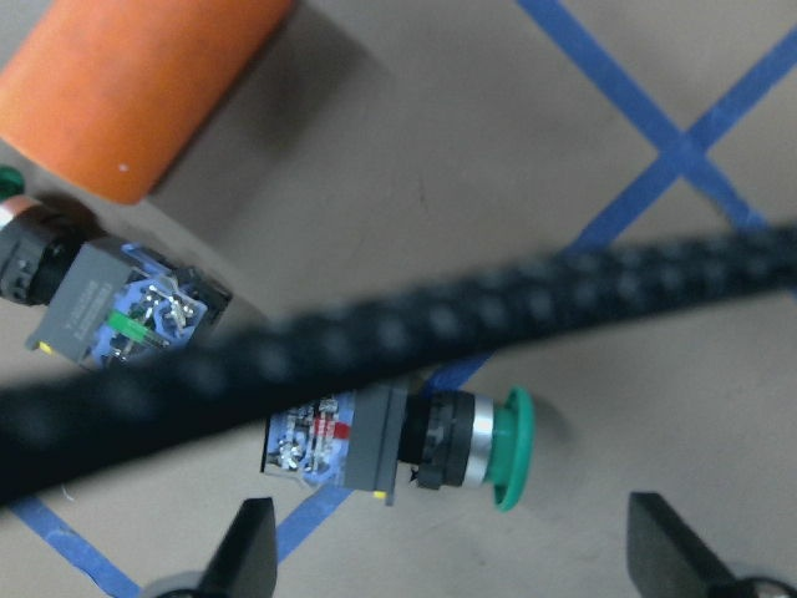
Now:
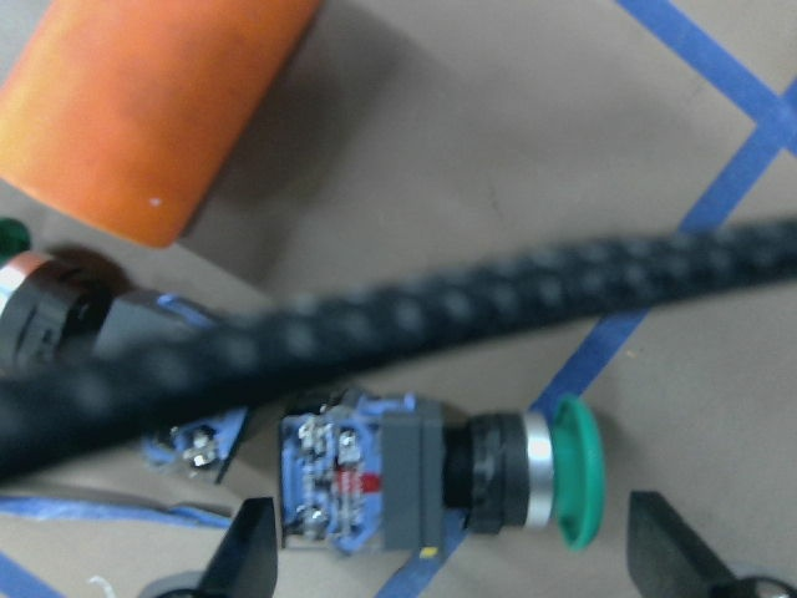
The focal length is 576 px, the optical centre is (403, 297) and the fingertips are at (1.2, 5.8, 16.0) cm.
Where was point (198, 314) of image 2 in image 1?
[156, 262]
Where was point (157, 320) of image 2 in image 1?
[117, 265]
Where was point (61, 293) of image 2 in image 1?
[41, 233]
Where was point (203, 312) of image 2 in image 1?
[162, 261]
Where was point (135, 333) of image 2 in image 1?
[99, 275]
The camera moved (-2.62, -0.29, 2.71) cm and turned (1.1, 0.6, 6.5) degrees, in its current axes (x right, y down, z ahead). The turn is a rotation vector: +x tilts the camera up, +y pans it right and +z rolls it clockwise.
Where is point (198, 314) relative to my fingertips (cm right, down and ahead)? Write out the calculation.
Match in image 1: (156, 262)
Lens distortion: small
Without the rotation = (156, 262) rotated by (-1.1, -0.6, -6.5) degrees = (147, 302)
Disparity in x = 147 − 198 = -51 px
Pixels from centre = 147 − 403 = -256 px
Depth = (focal length × move right − pixels from centre × move ahead) ÷ disparity = (576 × (-2.62) − (-256) × 2.71) ÷ (-51) = (-1509.12 − (-693.76)) ÷ (-51) = -815.36 ÷ (-51) = 16.0 cm
Right of the camera = (x − centre x) × depth ÷ focal length = (198 − 403) × 16.0 ÷ 576 = -5.7 cm
Down from the camera = (y − centre y) × depth ÷ focal length = (314 − 297) × 16.0 ÷ 576 = 0.5 cm
Offset = (right, down, depth) − fingertips = (-5.7, 0.5, 16.0) − (1.2, 5.8, 16.0) = (-6.9, -5.3, 0.0) cm
Between the fingers? no
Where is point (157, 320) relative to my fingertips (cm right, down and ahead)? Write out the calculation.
Match in image 1: (117, 265)
Lens distortion: small
Without the rotation = (117, 265) rotated by (-1.1, -0.6, -6.5) degrees = (108, 309)
Disparity in x = 108 − 157 = -49 px
Pixels from centre = 108 − 403 = -295 px
Depth = (focal length × move right − pixels from centre × move ahead) ÷ disparity = (576 × (-2.62) − (-295) × 2.71) ÷ (-49) = (-1509.12 − (-799.45)) ÷ (-49) = -709.67 ÷ (-49) = 14.5 cm
Right of the camera = (x − centre x) × depth ÷ focal length = (157 − 403) × 14.5 ÷ 576 = -6.2 cm
Down from the camera = (y − centre y) × depth ÷ focal length = (320 − 297) × 14.5 ÷ 576 = 0.6 cm
Offset = (right, down, depth) − fingertips = (-6.2, 0.6, 14.5) − (1.2, 5.8, 16.0) = (-7.4, -5.2, -1.5) cm
Between the fingers? no
